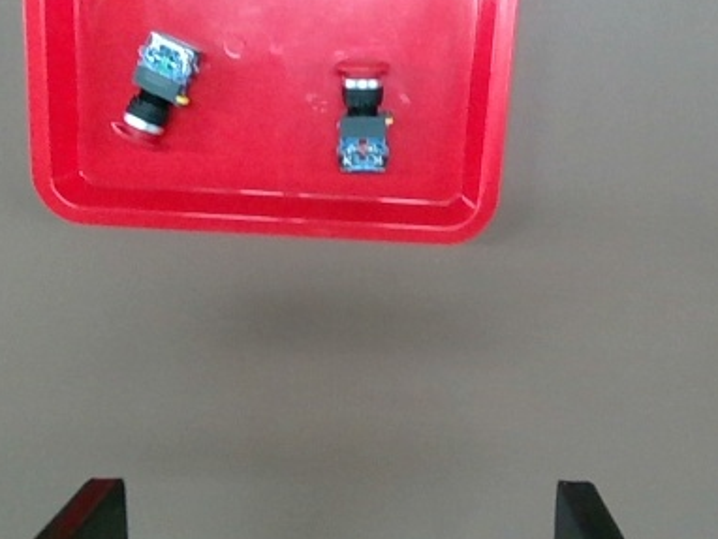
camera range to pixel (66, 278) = 57.0 centimetres
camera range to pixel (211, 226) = 53.1 centimetres
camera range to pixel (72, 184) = 53.4 centimetres
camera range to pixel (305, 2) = 51.1 centimetres
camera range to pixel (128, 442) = 61.1 centimetres
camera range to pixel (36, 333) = 58.3 centimetres
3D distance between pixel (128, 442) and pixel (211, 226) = 20.7 centimetres
